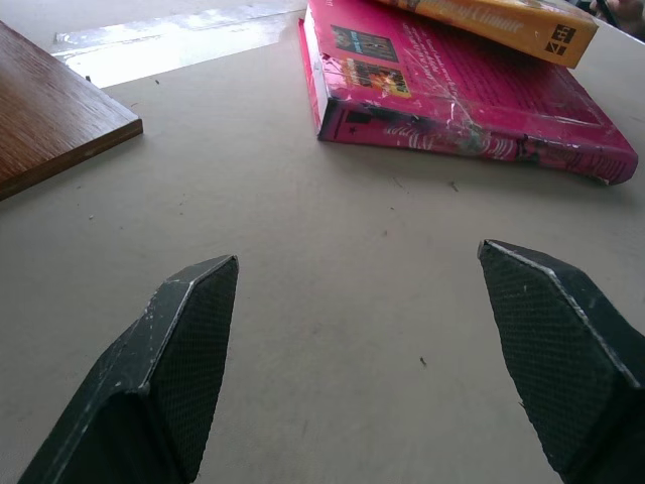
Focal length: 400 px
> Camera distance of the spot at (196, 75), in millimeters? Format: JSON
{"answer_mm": 229}
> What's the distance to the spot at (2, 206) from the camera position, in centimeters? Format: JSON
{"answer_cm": 14.4}
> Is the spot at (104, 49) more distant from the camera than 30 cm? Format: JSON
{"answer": false}
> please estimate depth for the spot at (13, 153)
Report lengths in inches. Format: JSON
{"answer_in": 6.0}
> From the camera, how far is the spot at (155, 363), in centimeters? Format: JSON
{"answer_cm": 6.0}
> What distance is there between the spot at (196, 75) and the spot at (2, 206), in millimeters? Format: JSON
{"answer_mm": 128}
